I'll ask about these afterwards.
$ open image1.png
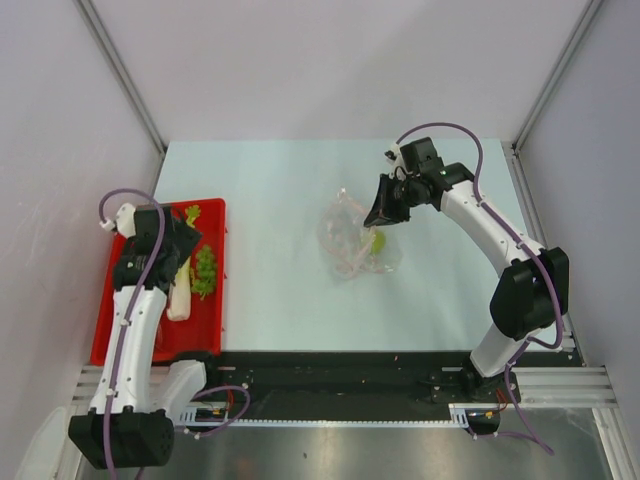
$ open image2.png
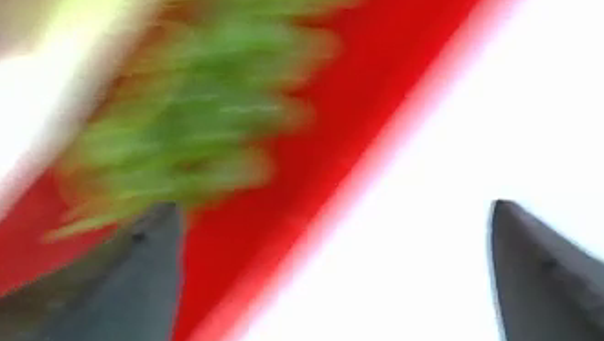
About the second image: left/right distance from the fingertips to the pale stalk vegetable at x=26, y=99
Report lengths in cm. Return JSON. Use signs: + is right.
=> {"right_cm": -10.9}
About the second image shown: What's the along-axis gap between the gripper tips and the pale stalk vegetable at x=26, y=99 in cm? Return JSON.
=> {"value_cm": 8.4}
